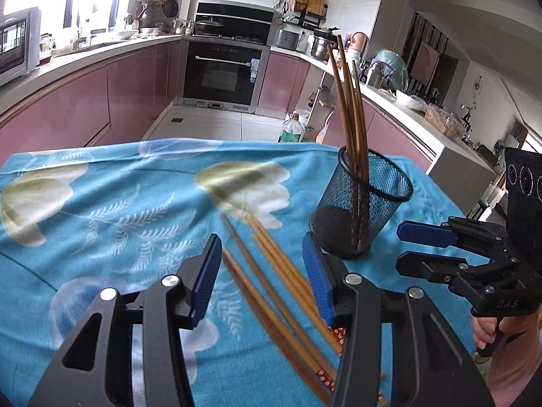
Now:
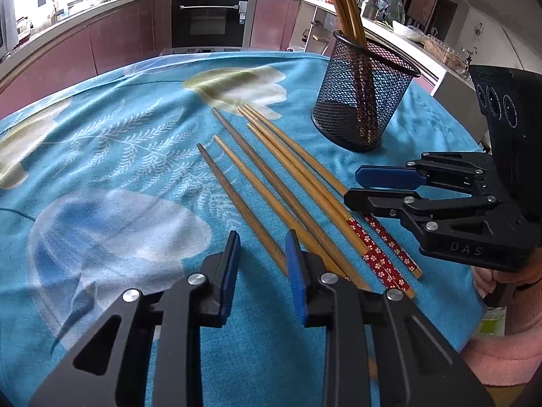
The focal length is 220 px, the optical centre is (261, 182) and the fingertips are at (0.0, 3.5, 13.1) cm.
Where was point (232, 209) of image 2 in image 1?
[236, 315]
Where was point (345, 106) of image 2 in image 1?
[342, 213]
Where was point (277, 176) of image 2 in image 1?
[274, 287]
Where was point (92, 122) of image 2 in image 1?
[108, 204]
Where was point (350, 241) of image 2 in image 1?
[328, 341]
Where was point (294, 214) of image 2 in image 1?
[285, 321]
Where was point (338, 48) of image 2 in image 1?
[342, 172]
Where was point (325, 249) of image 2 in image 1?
[307, 349]
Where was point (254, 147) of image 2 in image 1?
[256, 259]
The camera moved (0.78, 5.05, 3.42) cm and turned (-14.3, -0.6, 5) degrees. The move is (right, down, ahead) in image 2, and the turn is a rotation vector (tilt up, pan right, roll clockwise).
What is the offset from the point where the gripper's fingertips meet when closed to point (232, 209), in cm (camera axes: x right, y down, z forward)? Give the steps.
Match in image 1: (236, 315)
Lens distortion: too large to triangulate
Depth: about 14.3 cm
Right of the camera = (x - centre x) * depth / focal length = (232 - 261) * 14.3 / 220 = -1.9 cm
Down from the camera = (y - centre y) * depth / focal length = (209 - 182) * 14.3 / 220 = 1.8 cm
From the fingertips = (right, down, depth) - fingertips = (-1.9, 1.8, 14.3) - (0.0, 3.5, 13.1) = (-1.9, -1.7, 1.2) cm
Between the fingers? no
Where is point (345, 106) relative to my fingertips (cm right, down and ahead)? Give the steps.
Match in image 1: (342, 213)
Lens distortion: too large to triangulate
Depth: about 17.8 cm
Right of the camera: about 7.5 cm
Down from the camera: about -6.7 cm
From the fingertips = (right, down, depth) - fingertips = (7.5, -6.7, 17.8) - (0.0, 3.5, 13.1) = (7.5, -10.2, 4.7) cm
Between the fingers? no
